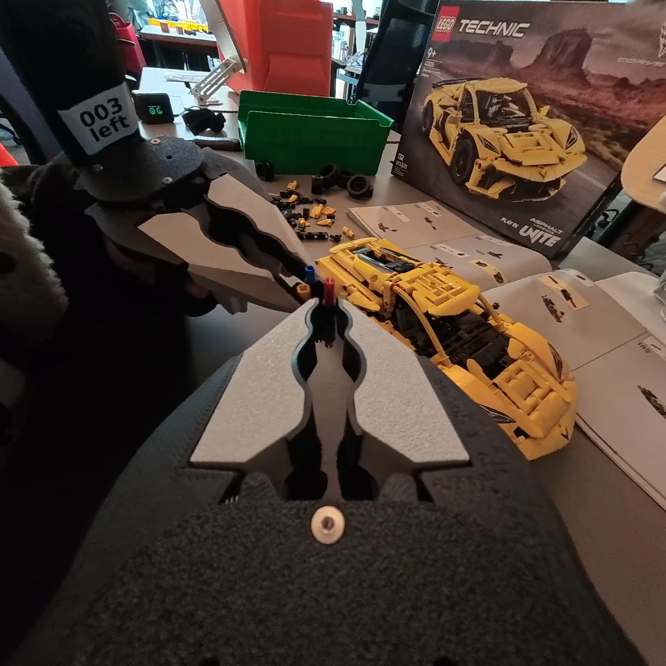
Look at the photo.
Work out how far the point at column 420, row 489 is from the camera's viewpoint.
A: 10 cm
B: 6 cm
Answer: B
Work out how far the point at column 270, row 441 is from the camera's viewpoint.
A: 16 cm
B: 7 cm
C: 10 cm
Answer: B
Work out how far the point at column 660, row 519 is from the camera's viewpoint.
A: 38 cm
B: 19 cm
C: 142 cm
D: 73 cm
Answer: B
Work out how far the point at column 173, row 30 is from the camera's viewpoint.
A: 388 cm
B: 225 cm
Answer: B
Work out how far the point at column 462, row 138 is from the camera's viewpoint.
A: 27 cm
B: 48 cm
Answer: B
